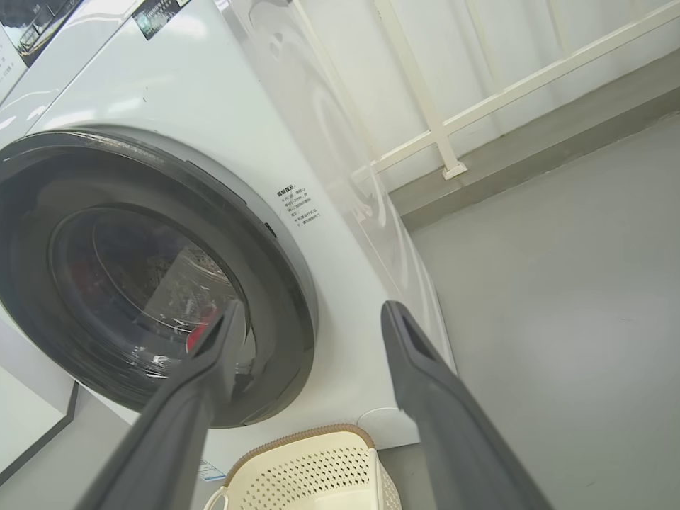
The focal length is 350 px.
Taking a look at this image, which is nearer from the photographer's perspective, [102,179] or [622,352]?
[102,179]

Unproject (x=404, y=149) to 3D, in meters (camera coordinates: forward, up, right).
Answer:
(1.346, 0.387, 0.229)

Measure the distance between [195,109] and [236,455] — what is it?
0.65 meters

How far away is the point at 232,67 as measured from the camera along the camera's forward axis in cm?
32.9

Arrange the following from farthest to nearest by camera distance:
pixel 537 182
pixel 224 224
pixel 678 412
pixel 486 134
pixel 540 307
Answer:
pixel 486 134, pixel 537 182, pixel 540 307, pixel 678 412, pixel 224 224

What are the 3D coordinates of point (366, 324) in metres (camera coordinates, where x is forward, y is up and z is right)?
(0.468, -0.094, 0.034)

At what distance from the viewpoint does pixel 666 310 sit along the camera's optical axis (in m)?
0.62

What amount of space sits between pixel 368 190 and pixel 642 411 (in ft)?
1.73

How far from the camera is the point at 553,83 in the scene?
130.0 centimetres

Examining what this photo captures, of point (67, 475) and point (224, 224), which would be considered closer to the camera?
point (224, 224)

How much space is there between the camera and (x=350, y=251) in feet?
1.36

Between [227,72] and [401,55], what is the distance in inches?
39.87

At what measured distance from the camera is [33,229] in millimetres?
410

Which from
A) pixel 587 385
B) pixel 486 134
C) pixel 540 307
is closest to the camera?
pixel 587 385

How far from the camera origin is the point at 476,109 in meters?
1.26

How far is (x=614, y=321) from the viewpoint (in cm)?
65.2

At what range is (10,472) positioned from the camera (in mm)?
1438

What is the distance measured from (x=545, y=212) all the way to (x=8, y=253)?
1.19 m

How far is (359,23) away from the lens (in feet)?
3.95

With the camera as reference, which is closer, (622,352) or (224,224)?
(224,224)

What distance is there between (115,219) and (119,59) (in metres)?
0.23

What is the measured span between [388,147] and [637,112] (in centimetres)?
73.4

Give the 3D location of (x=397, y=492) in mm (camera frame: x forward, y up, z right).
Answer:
(563, -402, 98)
